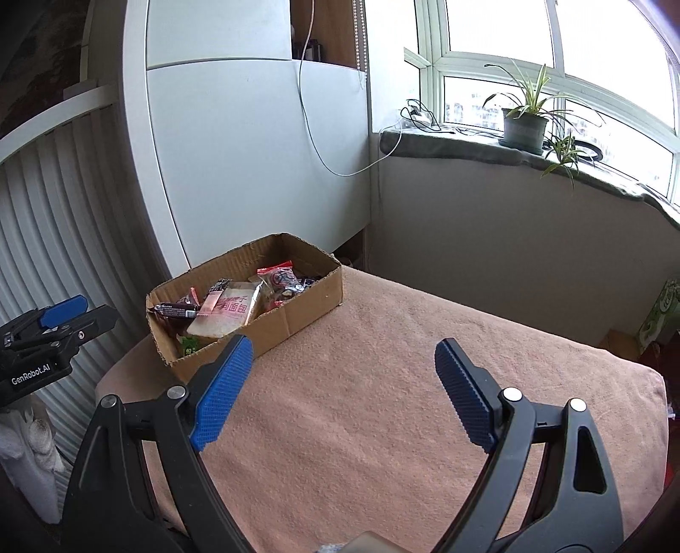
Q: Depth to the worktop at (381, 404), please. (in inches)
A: It's 9.6 in away.
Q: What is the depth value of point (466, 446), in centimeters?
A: Maybe 18.9 cm.
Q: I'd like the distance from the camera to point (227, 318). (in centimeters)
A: Close to 30.4 cm.
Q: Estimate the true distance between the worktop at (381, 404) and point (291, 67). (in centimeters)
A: I'd say 60.2 cm.
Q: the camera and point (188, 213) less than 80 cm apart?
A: yes
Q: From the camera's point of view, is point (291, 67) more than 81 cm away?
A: no
